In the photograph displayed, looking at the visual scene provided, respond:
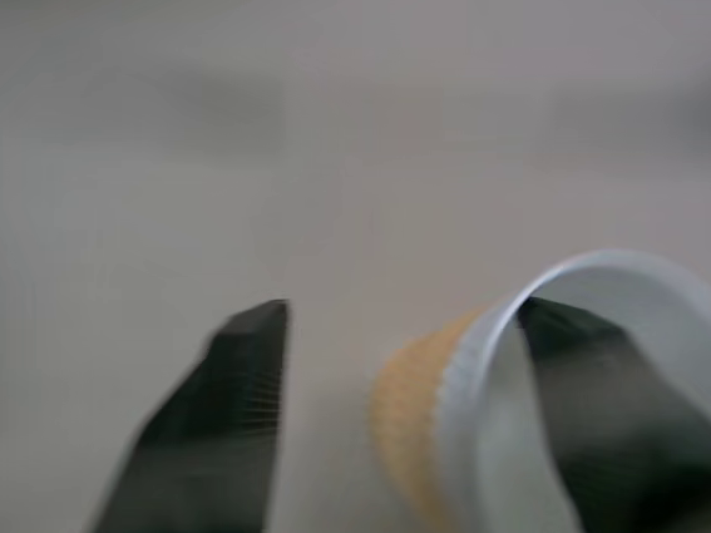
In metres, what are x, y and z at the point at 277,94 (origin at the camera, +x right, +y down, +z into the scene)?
(-0.028, -0.061, 0.176)

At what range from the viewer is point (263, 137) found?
0.171m

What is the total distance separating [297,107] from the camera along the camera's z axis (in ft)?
0.581

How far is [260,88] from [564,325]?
135 millimetres

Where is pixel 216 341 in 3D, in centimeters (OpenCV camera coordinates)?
(-2.2, 1.2, 7.8)

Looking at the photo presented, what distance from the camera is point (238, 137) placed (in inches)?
6.61

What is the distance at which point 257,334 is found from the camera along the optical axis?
0.079 m

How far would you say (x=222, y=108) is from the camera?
0.168 m

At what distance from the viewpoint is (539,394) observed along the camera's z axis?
0.087 metres

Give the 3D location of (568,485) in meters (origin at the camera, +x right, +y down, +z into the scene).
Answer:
(0.033, 0.034, 0.075)

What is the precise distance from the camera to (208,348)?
0.076 m

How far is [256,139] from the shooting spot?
17.0 cm

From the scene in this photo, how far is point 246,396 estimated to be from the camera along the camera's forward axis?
70 mm
